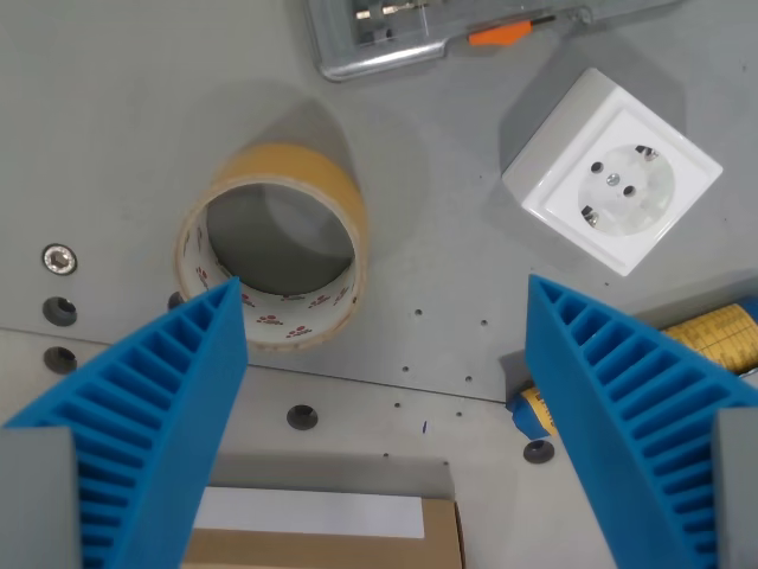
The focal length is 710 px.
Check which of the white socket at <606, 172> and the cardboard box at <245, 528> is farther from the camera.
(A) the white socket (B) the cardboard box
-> B
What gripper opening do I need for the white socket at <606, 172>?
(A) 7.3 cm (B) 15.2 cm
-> A
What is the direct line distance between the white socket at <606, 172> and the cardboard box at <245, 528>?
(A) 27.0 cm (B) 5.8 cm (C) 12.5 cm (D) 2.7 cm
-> A
